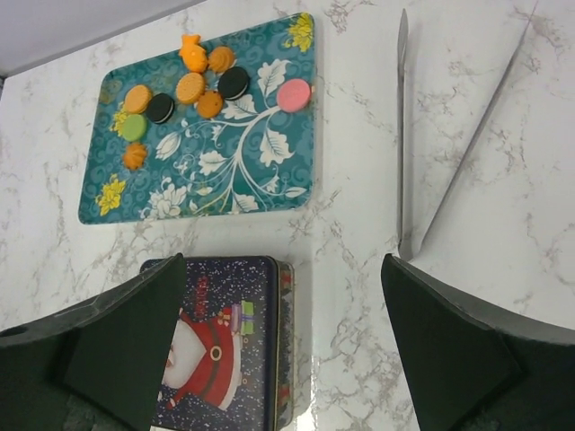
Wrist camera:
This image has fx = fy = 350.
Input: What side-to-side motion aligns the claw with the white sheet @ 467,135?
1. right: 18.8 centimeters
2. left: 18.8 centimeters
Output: 1
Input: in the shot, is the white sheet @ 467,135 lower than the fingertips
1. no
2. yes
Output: 1
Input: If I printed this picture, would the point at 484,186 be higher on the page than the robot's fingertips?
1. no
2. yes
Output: 2
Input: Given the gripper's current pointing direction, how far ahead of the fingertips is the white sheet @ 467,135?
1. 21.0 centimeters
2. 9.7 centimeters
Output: 1
